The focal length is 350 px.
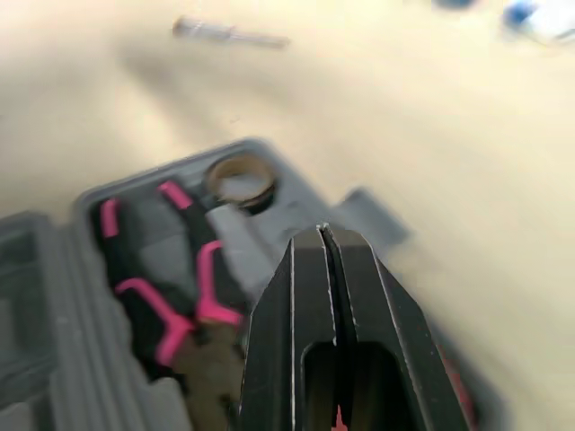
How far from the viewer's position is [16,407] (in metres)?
0.122

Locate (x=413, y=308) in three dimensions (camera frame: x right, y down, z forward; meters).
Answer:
(0.023, 0.017, 0.064)

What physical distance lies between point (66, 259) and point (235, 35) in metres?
0.319

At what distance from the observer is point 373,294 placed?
2.54 inches

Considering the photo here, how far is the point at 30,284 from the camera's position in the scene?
6.16 inches

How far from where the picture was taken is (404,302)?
6.5 centimetres

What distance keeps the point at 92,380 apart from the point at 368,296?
4.59 inches

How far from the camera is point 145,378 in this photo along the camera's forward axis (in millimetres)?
125

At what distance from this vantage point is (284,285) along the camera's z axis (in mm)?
67

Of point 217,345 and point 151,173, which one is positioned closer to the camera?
point 217,345

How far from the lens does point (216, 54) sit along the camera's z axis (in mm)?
354

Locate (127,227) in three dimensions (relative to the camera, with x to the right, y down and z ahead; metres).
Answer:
(-0.082, 0.006, 0.180)

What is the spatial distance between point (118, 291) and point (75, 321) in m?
0.020

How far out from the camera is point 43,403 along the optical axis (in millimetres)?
122

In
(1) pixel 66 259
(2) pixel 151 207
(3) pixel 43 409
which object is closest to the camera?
(3) pixel 43 409

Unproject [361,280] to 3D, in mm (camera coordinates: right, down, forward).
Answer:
(14, 12, 67)

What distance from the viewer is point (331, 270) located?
71mm

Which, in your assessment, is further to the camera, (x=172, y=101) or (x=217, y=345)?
(x=172, y=101)

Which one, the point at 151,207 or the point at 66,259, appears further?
the point at 151,207

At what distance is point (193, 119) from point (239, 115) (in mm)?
35

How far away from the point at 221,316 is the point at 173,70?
0.871 ft

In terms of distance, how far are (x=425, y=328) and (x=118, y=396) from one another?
11.3cm

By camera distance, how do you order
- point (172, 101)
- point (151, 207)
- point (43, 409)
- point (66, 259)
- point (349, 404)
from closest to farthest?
point (349, 404), point (43, 409), point (66, 259), point (151, 207), point (172, 101)
